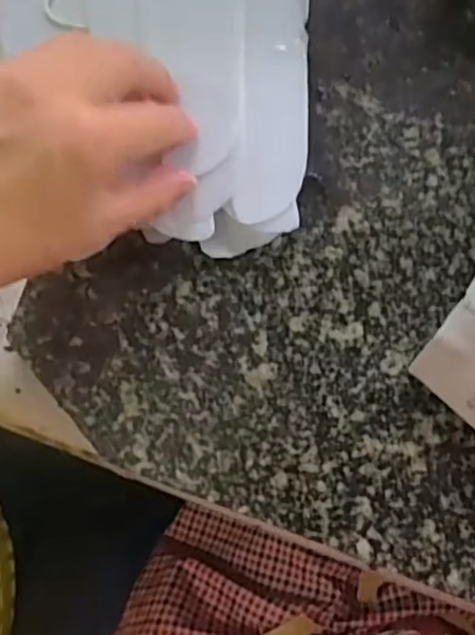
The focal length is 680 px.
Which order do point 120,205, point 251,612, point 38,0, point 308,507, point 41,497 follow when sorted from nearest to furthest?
1. point 120,205
2. point 308,507
3. point 38,0
4. point 251,612
5. point 41,497

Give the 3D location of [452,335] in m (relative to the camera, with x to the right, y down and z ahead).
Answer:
(0.089, 0.008, 0.272)

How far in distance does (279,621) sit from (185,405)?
0.530ft

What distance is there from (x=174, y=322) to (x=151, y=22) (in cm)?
13.1

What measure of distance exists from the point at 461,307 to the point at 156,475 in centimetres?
15.1

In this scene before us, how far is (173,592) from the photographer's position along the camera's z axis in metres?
0.401

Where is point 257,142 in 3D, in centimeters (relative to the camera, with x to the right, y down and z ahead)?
(1.0, -7.6, 30.2)

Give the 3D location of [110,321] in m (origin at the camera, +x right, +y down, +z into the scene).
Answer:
(-0.056, 0.002, 0.316)

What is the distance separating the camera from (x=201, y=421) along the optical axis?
1.006 feet

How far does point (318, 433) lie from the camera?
0.303 meters

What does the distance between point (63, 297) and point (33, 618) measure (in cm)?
82.6

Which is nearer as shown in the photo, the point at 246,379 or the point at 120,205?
the point at 120,205

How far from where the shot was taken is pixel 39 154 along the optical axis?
0.752ft

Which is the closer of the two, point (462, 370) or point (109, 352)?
point (462, 370)

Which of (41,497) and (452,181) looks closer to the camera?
(452,181)

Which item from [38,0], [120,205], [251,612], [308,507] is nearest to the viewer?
[120,205]

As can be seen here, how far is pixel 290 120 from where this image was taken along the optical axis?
12.02 inches

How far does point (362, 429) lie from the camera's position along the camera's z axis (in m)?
0.302

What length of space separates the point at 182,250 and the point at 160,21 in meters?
0.100

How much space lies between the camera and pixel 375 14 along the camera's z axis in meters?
0.334

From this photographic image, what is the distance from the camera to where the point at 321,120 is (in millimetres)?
327

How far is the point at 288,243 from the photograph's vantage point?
0.318 m

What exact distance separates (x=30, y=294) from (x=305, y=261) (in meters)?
0.126
